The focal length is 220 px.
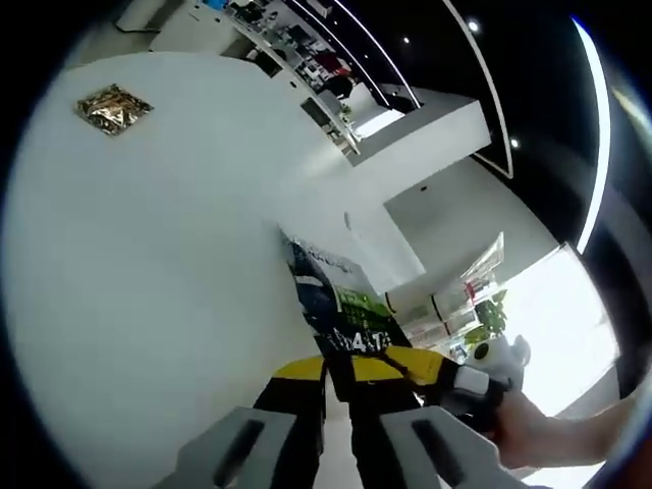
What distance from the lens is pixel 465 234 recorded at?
8.166 ft

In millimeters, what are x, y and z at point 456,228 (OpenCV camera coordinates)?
(1664, -404, 2600)

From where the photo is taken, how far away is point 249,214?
0.531ft

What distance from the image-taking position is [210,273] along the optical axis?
108mm

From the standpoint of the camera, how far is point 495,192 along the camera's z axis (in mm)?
2419

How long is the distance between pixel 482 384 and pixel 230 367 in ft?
0.600

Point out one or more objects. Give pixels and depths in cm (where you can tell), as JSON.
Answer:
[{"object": "small gold foil packet", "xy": [112, 107]}, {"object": "white table", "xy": [153, 265], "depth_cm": 7.8}]

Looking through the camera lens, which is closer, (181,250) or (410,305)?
(181,250)

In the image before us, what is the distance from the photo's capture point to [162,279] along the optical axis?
0.262ft

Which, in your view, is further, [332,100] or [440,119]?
[332,100]

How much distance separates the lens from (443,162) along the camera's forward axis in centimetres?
235.4

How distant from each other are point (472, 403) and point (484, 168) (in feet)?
12.516

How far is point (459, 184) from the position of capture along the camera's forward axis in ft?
9.341

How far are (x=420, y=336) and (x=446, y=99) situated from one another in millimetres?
3254

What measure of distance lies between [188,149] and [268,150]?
136 mm

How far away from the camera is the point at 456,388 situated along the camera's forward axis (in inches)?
4.98

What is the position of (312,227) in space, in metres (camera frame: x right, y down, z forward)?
(-0.027, -0.035, 0.247)

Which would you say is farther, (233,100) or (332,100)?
(332,100)
